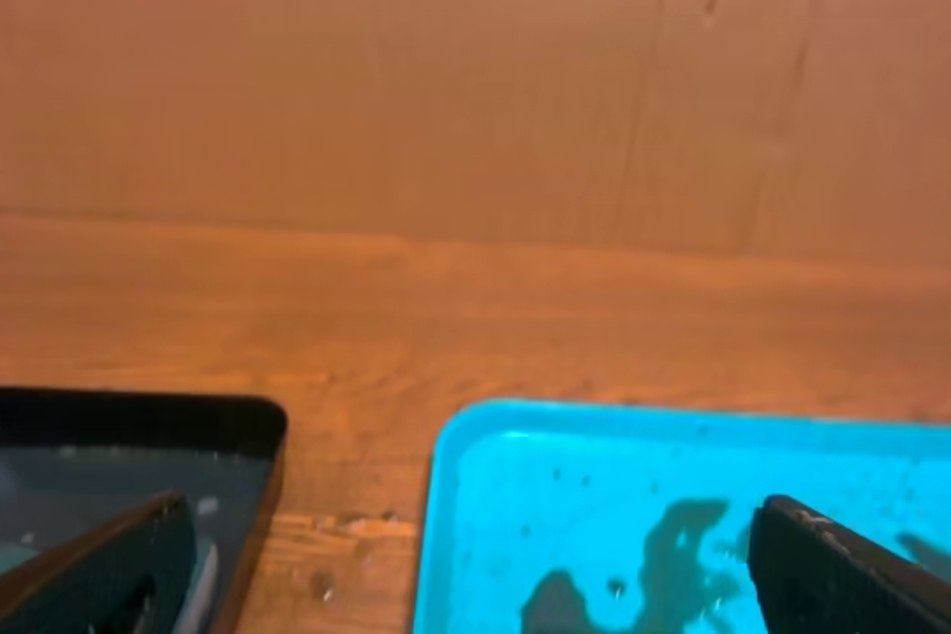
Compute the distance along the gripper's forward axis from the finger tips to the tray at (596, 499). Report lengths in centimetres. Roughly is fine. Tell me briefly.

Estimated 16 cm.

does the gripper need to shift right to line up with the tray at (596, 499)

yes

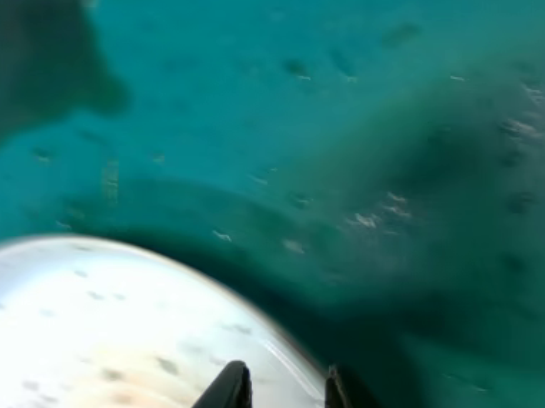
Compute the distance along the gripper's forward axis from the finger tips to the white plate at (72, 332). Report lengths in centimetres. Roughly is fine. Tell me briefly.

Estimated 4 cm.

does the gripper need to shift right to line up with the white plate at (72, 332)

no

